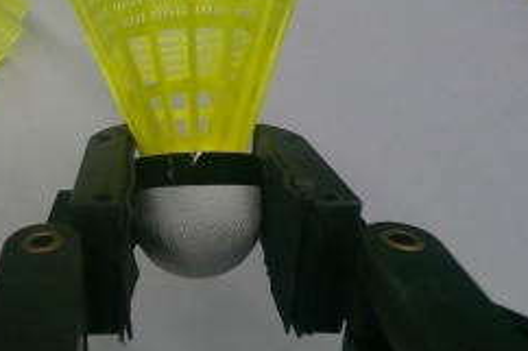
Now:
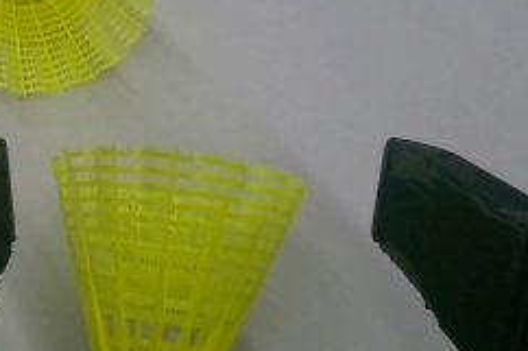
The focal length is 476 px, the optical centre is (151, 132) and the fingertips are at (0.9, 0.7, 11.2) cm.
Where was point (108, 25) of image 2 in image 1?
out of view
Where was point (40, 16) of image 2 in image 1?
out of view
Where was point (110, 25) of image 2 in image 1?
out of view
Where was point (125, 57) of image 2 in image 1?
[11, 53]
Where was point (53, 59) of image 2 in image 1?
out of view
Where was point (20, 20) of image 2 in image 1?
out of view
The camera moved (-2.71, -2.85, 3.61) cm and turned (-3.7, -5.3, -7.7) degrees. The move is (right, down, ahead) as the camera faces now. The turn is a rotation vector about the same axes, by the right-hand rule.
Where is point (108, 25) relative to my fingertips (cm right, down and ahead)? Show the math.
Match in image 1: out of view, so can't triangulate
Depth by eye: about 17.2 cm
Right of the camera = (x - centre x) * depth / focal length = (108 - 151) * 17.2 / 476 = -1.6 cm
Down from the camera = (y - centre y) * depth / focal length = (25 - 132) * 17.2 / 476 = -3.9 cm
Offset = (right, down, depth) - fingertips = (-1.6, -3.9, 17.2) - (0.9, 0.7, 11.2) = (-2.5, -4.6, 6.0) cm
Between the fingers? no
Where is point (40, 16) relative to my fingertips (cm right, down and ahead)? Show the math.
Match in image 1: out of view, so can't triangulate
Depth by eye: about 17.5 cm
Right of the camera = (x - centre x) * depth / focal length = (40 - 151) * 17.5 / 476 = -4.1 cm
Down from the camera = (y - centre y) * depth / focal length = (16 - 132) * 17.5 / 476 = -4.3 cm
Offset = (right, down, depth) - fingertips = (-4.1, -4.3, 17.5) - (0.9, 0.7, 11.2) = (-5.0, -5.0, 6.3) cm
Between the fingers? no
